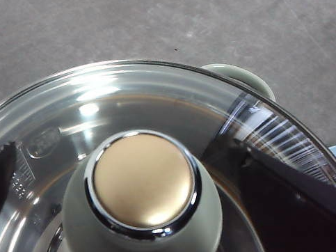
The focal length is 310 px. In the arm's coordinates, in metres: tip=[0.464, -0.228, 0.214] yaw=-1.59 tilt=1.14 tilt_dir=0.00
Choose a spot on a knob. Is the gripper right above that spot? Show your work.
Knob: pixel (143, 187)
Going straight down, the gripper lands at: (123, 151)
Gap right in the picture ≈ 0.007 m
Gap up in the picture ≈ -0.015 m
Picture right, in the arm's axes = (cos(yaw), sin(yaw)) = (cos(-1.59), sin(-1.59)) = (-0.019, -1.000)
Picture up, in the arm's axes = (-sin(yaw), cos(yaw)) = (1.000, -0.019)
Move = gap right × picture right + gap up × picture up = 0.007 × (-0.019, -1.000) + (-0.015) × (1.000, -0.019) = (-0.015, -0.007) m
Goal = tip + move = (0.464, -0.228) + (-0.015, -0.007) = (0.449, -0.235) m
Distance to move = √((-0.015)² + (-0.007)²) = 0.017 m
Lined up (within 0.02 m)? 0.017 < 0.02, so yes
